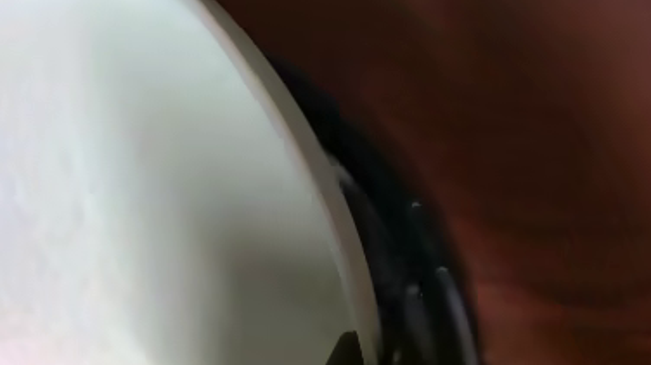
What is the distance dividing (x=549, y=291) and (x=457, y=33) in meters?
0.14

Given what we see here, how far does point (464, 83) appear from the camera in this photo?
27.7cm

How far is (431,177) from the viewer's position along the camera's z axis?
0.27 meters

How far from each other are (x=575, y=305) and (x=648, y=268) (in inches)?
1.77

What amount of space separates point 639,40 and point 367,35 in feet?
0.49

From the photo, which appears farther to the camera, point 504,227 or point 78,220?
point 504,227

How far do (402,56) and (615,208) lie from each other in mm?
133

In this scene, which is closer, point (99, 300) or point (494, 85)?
point (99, 300)

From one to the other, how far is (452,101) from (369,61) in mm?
46

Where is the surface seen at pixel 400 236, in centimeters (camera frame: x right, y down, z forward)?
(3.5, 2.4, 25.6)

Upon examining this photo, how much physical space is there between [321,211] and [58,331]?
0.06 meters

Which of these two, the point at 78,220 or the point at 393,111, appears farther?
the point at 393,111

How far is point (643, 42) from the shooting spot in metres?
0.29

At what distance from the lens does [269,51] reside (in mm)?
268

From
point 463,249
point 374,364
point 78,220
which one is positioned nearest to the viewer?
point 374,364

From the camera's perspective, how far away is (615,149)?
0.922 ft

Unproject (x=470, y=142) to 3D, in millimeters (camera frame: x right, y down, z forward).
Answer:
(72, -20, 272)

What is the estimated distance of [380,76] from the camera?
273 millimetres

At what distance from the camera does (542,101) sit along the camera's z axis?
0.28m

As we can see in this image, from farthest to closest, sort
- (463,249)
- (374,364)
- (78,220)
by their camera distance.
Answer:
(463,249), (78,220), (374,364)

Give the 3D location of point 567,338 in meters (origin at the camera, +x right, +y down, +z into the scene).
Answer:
(0.116, 0.075, 0.264)

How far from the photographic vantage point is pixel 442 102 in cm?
27.4

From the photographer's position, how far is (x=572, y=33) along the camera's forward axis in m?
0.29
